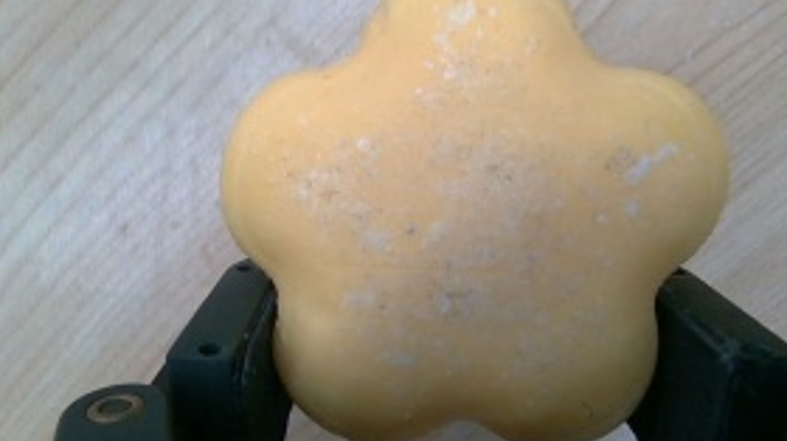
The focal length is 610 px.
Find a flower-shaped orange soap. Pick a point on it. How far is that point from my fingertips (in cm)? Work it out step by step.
Where the fingertips would meet: pixel (445, 300), depth ≈ 11.2 cm
Flower-shaped orange soap: pixel (476, 178), depth ≈ 6.0 cm
Forward = object depth - fingertip depth = 6.0 - 11.2 = -5.2 cm
Right of the fingertips ≈ -0.1 cm
Down from the fingertips ≈ -1.3 cm
Total distance = sqrt(forward^2 + right^2 + down^2) = sqrt((-5.2)^2 + (-0.1)^2 + (-1.3)^2) = 5.4 cm
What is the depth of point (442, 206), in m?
0.061
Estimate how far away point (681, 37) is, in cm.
11.2
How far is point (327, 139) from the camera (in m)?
0.062
